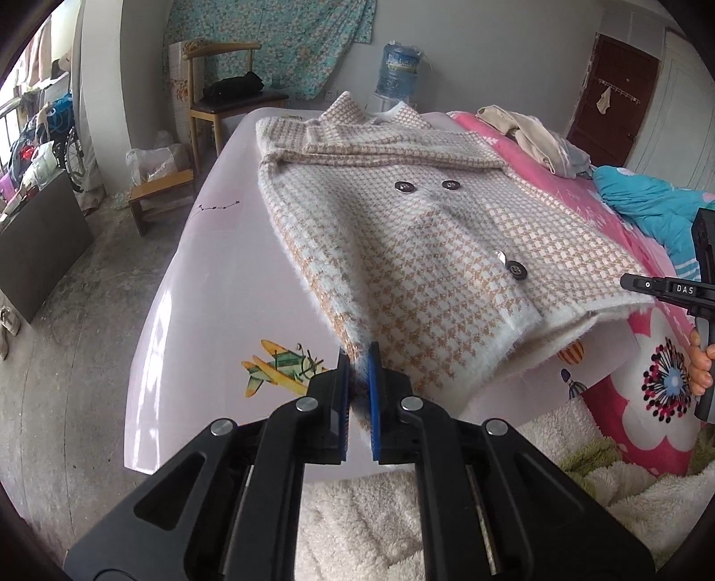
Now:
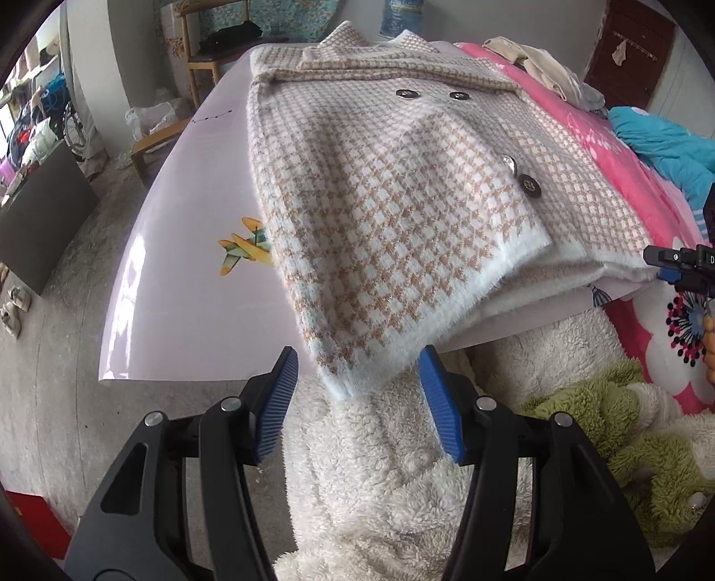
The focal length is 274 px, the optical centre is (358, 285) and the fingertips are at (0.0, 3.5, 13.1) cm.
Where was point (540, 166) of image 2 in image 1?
[525, 245]
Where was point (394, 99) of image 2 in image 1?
[393, 192]
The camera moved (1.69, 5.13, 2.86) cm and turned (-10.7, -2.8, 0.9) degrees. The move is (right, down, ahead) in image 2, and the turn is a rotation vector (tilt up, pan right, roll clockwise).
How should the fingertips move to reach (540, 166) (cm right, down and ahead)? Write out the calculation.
In image 1: (525, 245)
Lens distortion: too large to triangulate
Estimated depth ≈ 21.9 cm
Right of the camera ≈ 18.8 cm
Down from the camera ≈ -12.4 cm
From the fingertips = (right, down, depth) - fingertips = (18.8, -12.4, 21.9) - (0.0, 3.5, 13.1) = (18.8, -15.9, 8.8) cm
Between the fingers? no
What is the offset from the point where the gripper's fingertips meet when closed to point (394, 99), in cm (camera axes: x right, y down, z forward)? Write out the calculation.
In image 1: (393, 192)
Lens distortion: too large to triangulate
Estimated depth ≈ 23.8 cm
Right of the camera ≈ 3.8 cm
Down from the camera ≈ -19.5 cm
From the fingertips = (right, down, depth) - fingertips = (3.8, -19.5, 23.8) - (0.0, 3.5, 13.1) = (3.8, -23.0, 10.7) cm
Between the fingers? no
